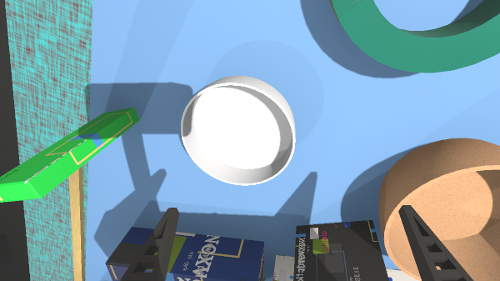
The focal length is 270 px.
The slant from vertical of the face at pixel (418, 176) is 3°.
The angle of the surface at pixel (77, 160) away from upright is 0°.
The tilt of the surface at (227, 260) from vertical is 0°.
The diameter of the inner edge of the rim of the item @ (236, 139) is 7.8 centimetres.
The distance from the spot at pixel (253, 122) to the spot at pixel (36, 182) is 12.8 centimetres.
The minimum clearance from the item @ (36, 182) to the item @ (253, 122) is 4.3 centimetres.
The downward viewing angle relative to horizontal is 58°.
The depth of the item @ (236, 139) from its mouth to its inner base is 1.8 centimetres.
